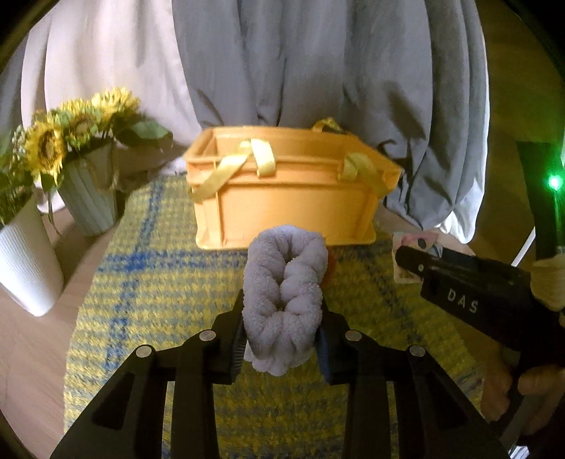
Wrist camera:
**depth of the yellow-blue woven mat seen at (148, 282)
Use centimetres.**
25.0 centimetres

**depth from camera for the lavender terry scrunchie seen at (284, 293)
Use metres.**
0.102 metres

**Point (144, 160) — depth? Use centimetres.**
43.5 centimetres

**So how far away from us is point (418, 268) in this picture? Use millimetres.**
140 millimetres

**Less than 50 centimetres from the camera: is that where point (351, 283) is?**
yes

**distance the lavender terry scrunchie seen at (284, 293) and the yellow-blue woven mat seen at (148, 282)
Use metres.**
0.234 metres

